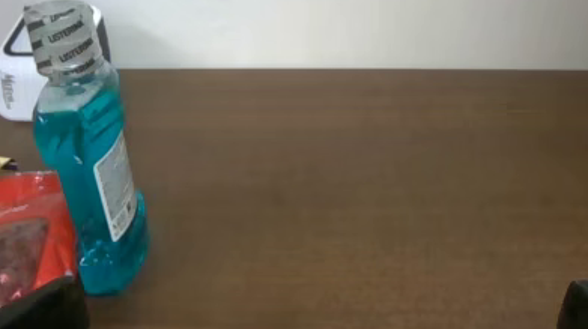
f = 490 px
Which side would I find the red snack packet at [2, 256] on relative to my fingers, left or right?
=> left
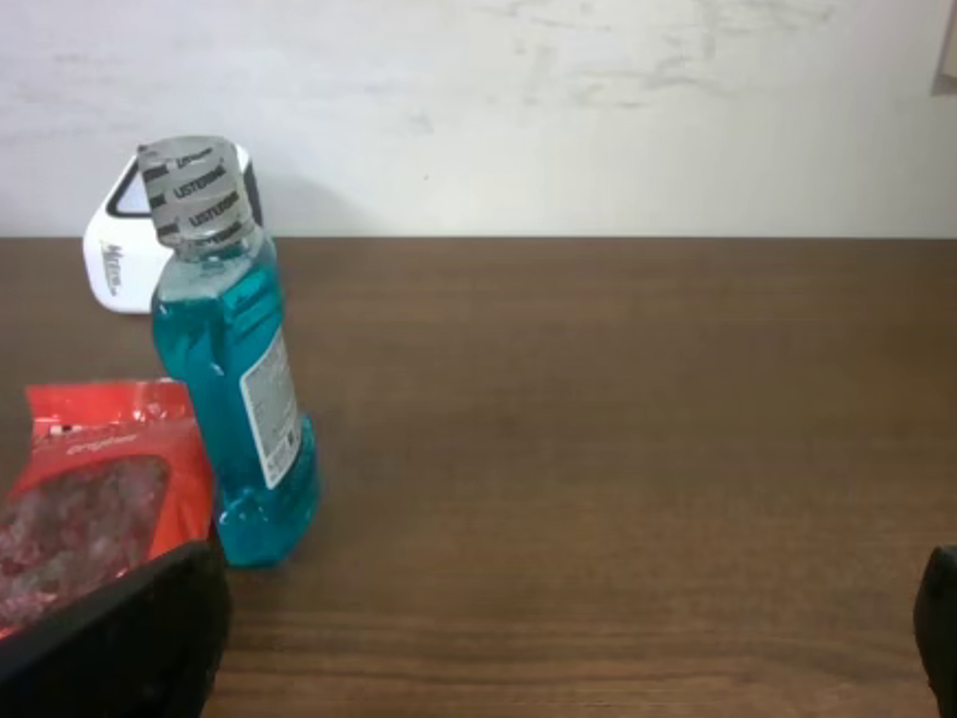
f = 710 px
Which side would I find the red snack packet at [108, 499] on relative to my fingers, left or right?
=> left
